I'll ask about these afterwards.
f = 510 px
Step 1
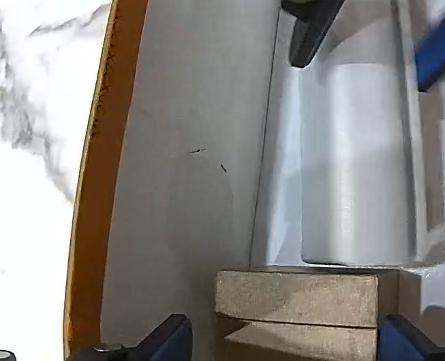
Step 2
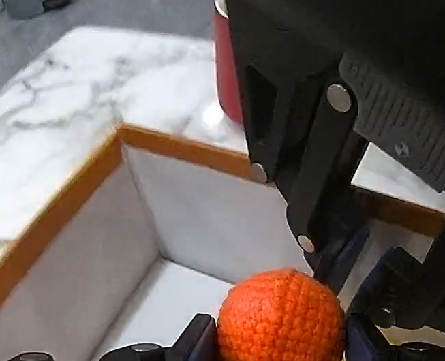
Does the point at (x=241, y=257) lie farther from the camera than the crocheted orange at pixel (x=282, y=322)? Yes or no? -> Yes.
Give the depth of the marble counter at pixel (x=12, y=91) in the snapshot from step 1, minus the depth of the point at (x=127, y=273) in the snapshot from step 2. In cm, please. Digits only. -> 8.0
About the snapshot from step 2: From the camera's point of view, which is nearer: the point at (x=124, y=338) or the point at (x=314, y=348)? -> point at (x=314, y=348)
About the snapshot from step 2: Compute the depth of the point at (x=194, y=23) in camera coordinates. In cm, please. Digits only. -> 134.1
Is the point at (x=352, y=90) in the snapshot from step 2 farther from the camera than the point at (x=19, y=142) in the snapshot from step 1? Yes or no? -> No.
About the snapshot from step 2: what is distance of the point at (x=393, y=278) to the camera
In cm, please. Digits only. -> 16.2
